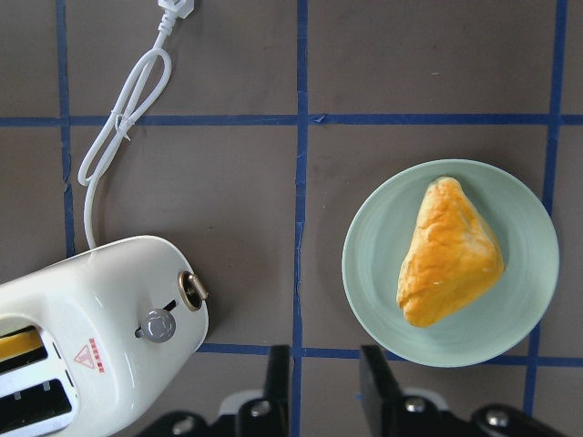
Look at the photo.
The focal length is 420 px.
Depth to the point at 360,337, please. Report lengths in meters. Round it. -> 0.44
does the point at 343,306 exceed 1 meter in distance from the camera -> No
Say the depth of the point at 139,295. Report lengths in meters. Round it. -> 0.33
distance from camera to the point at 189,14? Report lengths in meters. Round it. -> 0.41
